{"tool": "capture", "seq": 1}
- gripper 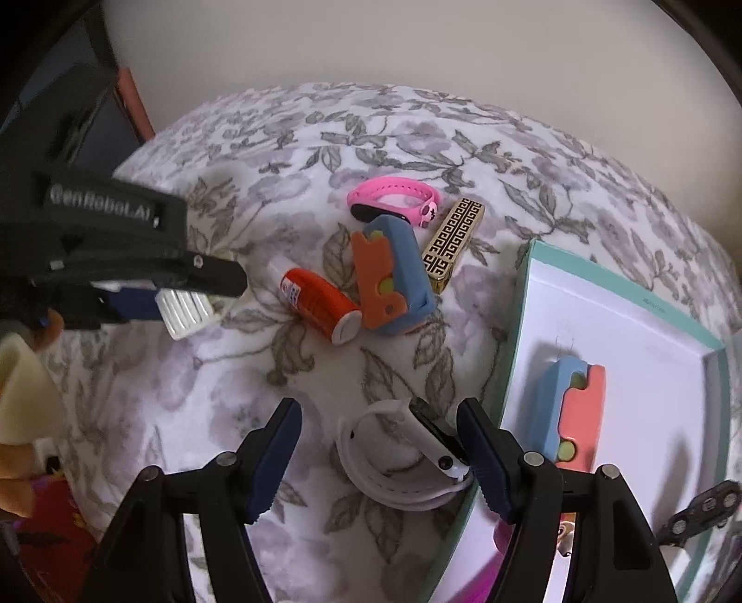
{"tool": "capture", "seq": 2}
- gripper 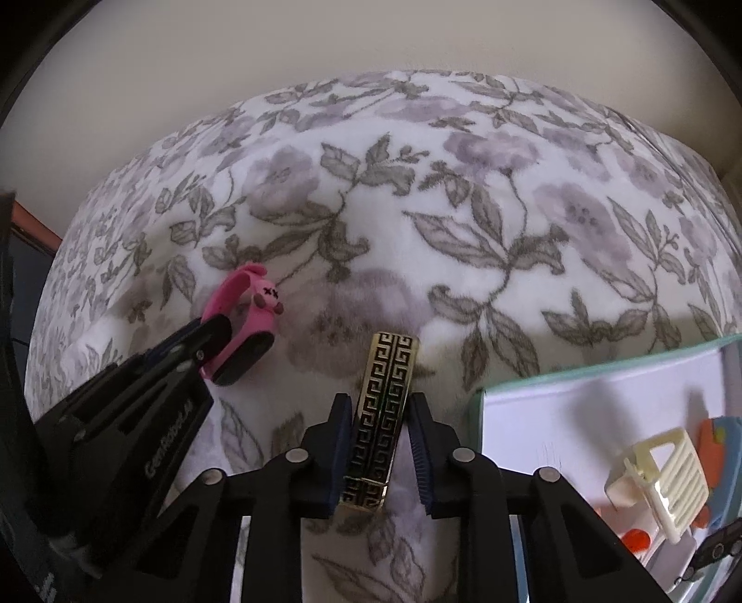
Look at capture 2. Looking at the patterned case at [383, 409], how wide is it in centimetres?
1.9 cm
